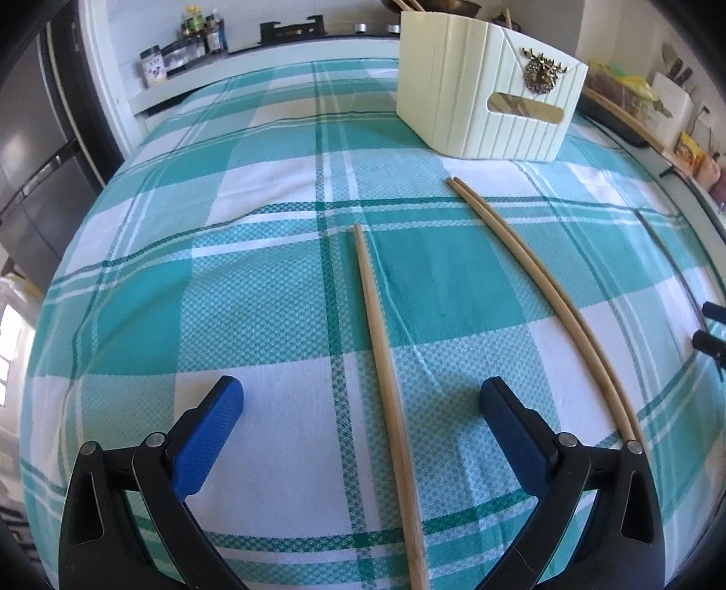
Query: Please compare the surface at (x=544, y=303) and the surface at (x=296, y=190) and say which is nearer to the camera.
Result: The surface at (x=544, y=303)
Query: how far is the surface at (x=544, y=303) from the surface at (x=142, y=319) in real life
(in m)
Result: ~0.227 m
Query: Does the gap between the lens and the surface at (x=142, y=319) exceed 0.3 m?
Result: Nope
